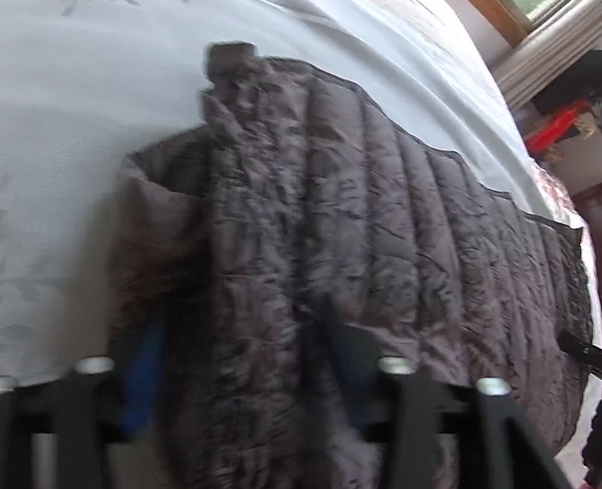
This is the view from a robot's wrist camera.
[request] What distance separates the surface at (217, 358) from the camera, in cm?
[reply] 9.8 cm.
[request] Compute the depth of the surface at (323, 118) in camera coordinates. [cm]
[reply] 15.9 cm, roughly.
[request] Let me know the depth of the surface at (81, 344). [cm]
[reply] It's 10.7 cm away.
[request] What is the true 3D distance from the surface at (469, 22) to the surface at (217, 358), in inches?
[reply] approx 76.3 in
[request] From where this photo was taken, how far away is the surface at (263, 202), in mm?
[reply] Maybe 121 mm.
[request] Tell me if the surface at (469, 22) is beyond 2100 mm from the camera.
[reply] No.
